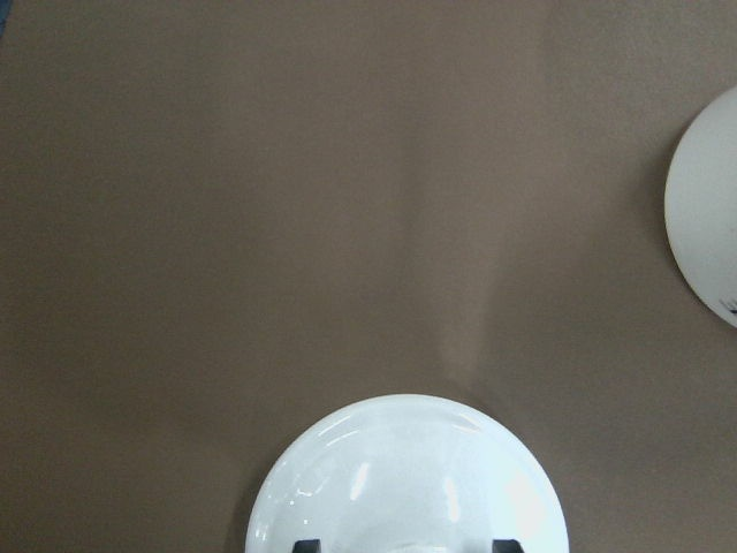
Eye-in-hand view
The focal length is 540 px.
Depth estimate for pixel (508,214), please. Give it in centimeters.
Approximately 19.3 cm.
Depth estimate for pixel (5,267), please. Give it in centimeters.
Approximately 18.9 cm.
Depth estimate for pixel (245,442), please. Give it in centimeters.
Approximately 19.0 cm.
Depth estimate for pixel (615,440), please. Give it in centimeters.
Approximately 19.3 cm.
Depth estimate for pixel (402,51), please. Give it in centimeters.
Approximately 19.3 cm.
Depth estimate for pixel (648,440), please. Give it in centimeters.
Approximately 19.3 cm.
